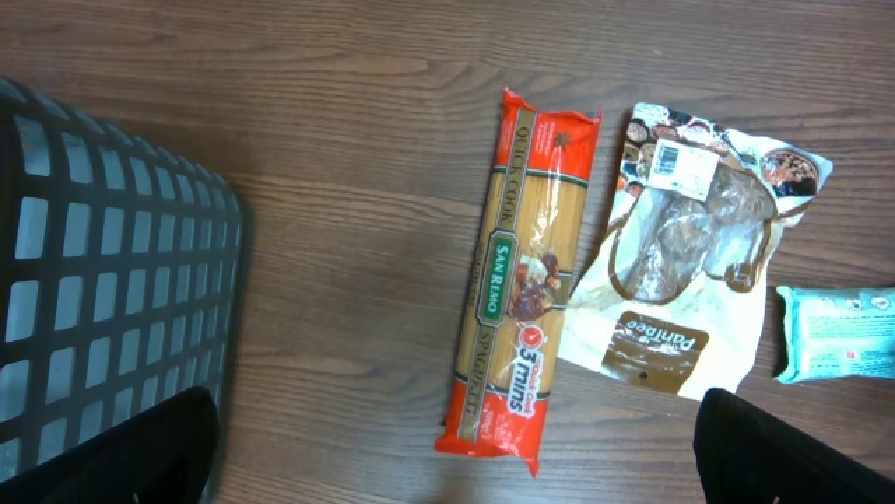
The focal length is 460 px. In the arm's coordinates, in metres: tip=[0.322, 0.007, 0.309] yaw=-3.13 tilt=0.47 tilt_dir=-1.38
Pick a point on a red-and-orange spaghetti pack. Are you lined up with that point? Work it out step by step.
Red-and-orange spaghetti pack: pixel (520, 286)
Spot straight below the gripper: (477, 294)
Offset right in the image ≈ 0.035 m
Offset up in the image ≈ 0.009 m
Image right, in the arm's axes = (cos(yaw), sin(yaw)) = (cos(-3.13), sin(-3.13)) = (-1.000, -0.012)
Image up, in the arm's axes = (-sin(yaw), cos(yaw)) = (0.012, -1.000)
Move = offset right × image right + offset up × image up = 0.035 × (-1.000, -0.012) + 0.009 × (0.012, -1.000) = (-0.035, -0.009) m
Target = tip + move = (0.322, 0.007) + (-0.035, -0.009) = (0.287, -0.002) m
Length of the move = √((-0.035)² + (-0.009)²) = 0.036 m
Lined up (within 0.02 m)? 0.036 ≥ 0.02, so no
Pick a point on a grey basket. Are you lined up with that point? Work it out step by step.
Grey basket: pixel (122, 223)
Spot straight below the gripper: (477, 294)
Offset right in the image ≈ -0.189 m
Offset up in the image ≈ 0.048 m
Image right, in the arm's axes = (cos(yaw), sin(yaw)) = (cos(-3.13), sin(-3.13)) = (-1.000, -0.012)
Image up, in the arm's axes = (-sin(yaw), cos(yaw)) = (0.012, -1.000)
Move = offset right × image right + offset up × image up = -0.189 × (-1.000, -0.012) + 0.048 × (0.012, -1.000) = (0.190, -0.046) m
Target = tip + move = (0.322, 0.007) + (0.190, -0.046) = (0.512, -0.039) m
Length of the move = √(0.190² + (-0.046)²) = 0.195 m
Lined up (within 0.02 m)? 0.195 ≥ 0.02, so no
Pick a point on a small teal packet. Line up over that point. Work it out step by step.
Small teal packet: pixel (841, 319)
Spot straight below the gripper: (477, 294)
Offset right in the image ≈ 0.287 m
Offset up in the image ≈ -0.013 m
Image right, in the arm's axes = (cos(yaw), sin(yaw)) = (cos(-3.13), sin(-3.13)) = (-1.000, -0.012)
Image up, in the arm's axes = (-sin(yaw), cos(yaw)) = (0.012, -1.000)
Move = offset right × image right + offset up × image up = 0.287 × (-1.000, -0.012) + (-0.013) × (0.012, -1.000) = (-0.287, 0.010) m
Target = tip + move = (0.322, 0.007) + (-0.287, 0.010) = (0.035, 0.017) m
Length of the move = √((-0.287)² + 0.010²) = 0.287 m
Lined up before the move (within 0.02 m)? 0.287 ≥ 0.02, so no
